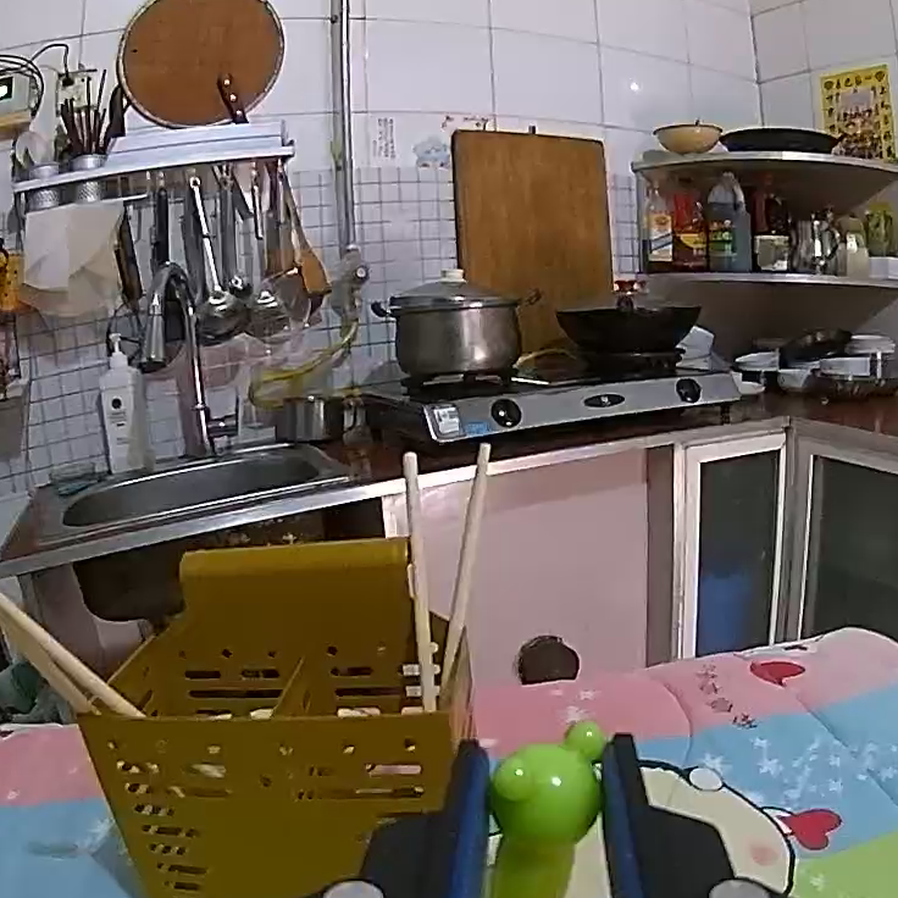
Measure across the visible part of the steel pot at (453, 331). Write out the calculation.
True size ≈ 23.0 cm
Edge pixels: (395, 327), (517, 319)
Apparent size = √((517 - 395)² + (327 - 319)²) = 122 px
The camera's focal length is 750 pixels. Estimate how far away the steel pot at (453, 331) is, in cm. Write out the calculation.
Depth = focal length × true size / apparent size = 750 × 23.0 / 122 = 141.4 cm
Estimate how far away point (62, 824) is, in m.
0.354
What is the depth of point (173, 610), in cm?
109.4
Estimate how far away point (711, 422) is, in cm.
147.5
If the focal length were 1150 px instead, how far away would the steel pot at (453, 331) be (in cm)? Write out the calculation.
Depth = focal length × true size / apparent size = 1150 × 23.0 / 122 = 216.8 cm
